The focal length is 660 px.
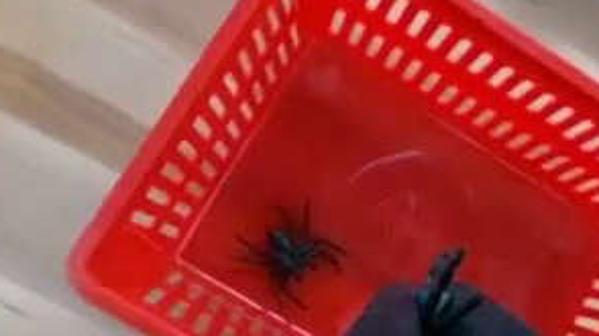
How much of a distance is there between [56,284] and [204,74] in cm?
9.2

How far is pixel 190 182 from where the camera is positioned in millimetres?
198

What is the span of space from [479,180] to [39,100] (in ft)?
0.47

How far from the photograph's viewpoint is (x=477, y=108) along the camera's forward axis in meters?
0.21

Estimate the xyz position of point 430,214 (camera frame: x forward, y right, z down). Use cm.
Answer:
(22.0, 4.5, 1.6)

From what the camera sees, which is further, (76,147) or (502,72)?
(76,147)

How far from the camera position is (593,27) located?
23.3 cm

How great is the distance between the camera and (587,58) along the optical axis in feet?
0.76

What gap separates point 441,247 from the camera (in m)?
0.22

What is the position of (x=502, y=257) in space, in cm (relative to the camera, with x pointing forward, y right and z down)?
(22.0, 7.0, 3.1)

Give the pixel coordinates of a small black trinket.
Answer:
(439,263)

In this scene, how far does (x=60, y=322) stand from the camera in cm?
21.0

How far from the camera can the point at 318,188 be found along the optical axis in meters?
0.22

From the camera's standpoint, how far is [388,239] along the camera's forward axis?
21.7cm

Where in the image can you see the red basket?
(221,155)

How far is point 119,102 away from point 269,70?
5.2 cm

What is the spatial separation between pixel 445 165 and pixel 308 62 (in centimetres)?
5.8

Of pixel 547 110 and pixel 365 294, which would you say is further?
pixel 365 294
